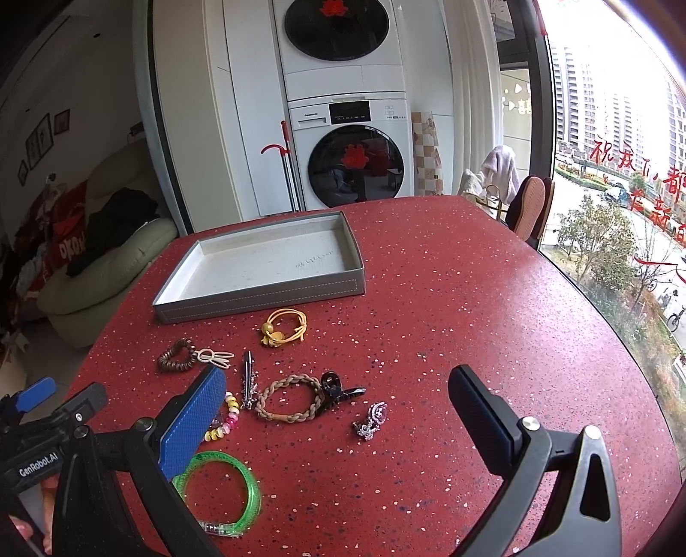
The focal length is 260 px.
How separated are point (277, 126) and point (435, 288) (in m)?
1.230

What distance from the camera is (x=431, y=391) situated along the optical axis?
0.667ft

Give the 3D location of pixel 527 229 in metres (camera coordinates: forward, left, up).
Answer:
(0.700, -0.648, 0.215)

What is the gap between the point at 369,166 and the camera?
1234mm

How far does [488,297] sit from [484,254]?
4.37 inches

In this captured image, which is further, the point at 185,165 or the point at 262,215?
the point at 262,215

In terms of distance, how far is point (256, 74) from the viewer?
929mm

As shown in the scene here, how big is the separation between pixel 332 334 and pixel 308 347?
29 millimetres

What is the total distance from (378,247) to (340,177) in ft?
3.297

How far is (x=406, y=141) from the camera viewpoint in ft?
3.797

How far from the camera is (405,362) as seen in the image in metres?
0.233

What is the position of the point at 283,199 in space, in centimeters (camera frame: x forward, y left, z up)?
(136.8, 28.6, 51.1)

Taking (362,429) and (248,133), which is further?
(248,133)

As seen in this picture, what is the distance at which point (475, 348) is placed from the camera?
0.754 ft

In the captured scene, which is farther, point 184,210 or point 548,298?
point 184,210

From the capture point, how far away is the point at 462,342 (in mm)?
239

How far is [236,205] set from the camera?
105.5 cm
